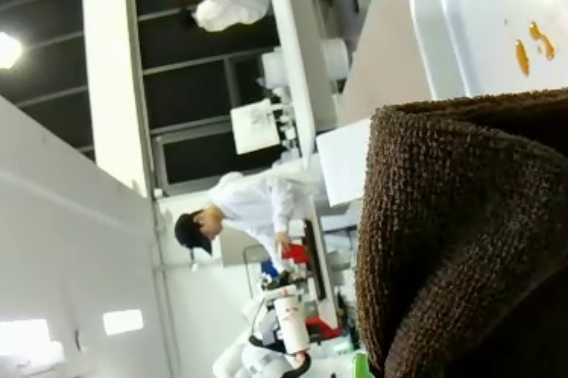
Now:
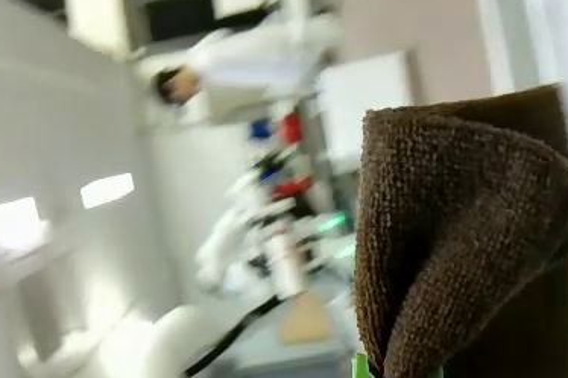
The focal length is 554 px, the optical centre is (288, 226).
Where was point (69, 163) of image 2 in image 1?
[87, 290]
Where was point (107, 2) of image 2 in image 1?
[128, 142]
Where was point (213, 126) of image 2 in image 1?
[225, 267]
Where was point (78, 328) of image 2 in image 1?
out of view
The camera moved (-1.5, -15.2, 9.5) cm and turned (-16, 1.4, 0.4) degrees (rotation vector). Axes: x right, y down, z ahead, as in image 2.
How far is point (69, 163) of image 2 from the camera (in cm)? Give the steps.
Same point in image 1: (87, 290)
Lens distortion: too large to triangulate
Depth by eye ≈ 372.0 cm
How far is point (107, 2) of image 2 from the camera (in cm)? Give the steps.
Same point in image 1: (128, 142)
Lens distortion: too large to triangulate
Depth by eye ≈ 510.1 cm
